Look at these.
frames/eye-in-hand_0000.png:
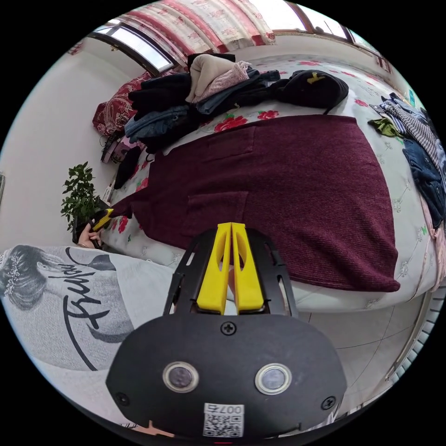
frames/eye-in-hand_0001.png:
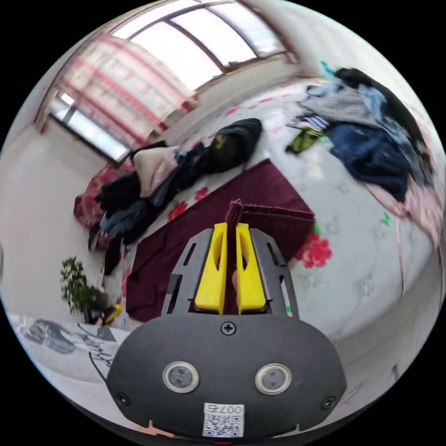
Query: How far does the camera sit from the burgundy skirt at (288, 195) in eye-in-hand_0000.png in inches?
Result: 9.8
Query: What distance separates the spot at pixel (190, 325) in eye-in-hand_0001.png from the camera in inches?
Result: 1.7
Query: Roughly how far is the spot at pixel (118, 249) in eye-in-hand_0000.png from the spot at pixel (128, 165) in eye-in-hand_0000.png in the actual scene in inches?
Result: 24.1
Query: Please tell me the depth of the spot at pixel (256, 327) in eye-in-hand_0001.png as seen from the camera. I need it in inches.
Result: 1.7
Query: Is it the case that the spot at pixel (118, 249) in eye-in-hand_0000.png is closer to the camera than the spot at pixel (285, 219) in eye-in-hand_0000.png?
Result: No
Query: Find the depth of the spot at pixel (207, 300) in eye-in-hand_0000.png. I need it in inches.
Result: 2.4
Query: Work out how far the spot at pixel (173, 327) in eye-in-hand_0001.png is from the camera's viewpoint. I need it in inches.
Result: 1.7
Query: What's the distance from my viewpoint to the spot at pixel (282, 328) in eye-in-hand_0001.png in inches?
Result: 1.6
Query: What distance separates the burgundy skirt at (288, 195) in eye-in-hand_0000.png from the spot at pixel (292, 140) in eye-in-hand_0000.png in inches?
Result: 6.6
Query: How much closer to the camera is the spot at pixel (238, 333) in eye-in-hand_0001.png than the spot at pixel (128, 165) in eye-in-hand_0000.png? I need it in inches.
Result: 28.1
